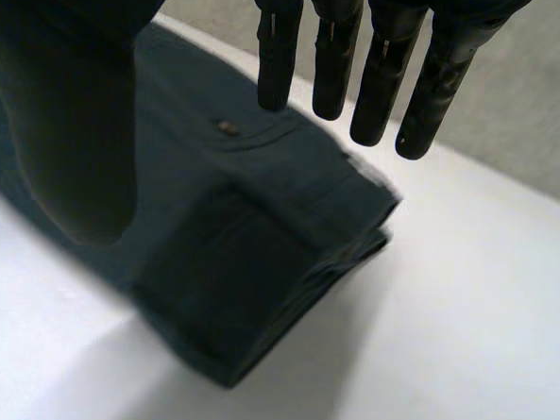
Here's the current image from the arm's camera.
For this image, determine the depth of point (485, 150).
I'd estimate 24.1 inches.
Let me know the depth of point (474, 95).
The depth is 23.4 inches.
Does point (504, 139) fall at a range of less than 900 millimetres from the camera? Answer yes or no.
yes
